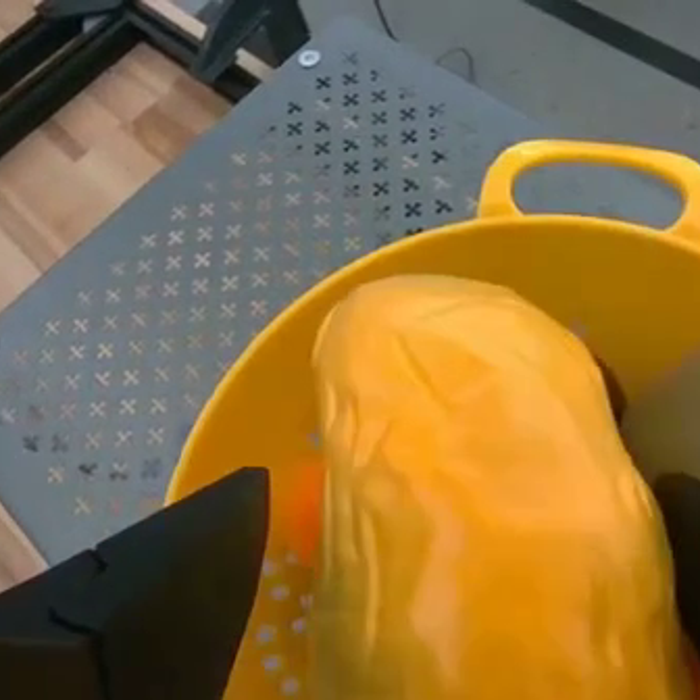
Please find the distance between the large yellow-orange oblong fruit at 476,480 and the gripper's fingertips.
a: 18.1 centimeters
b: 1.9 centimeters
c: 8.5 centimeters
d: 4.0 centimeters
b
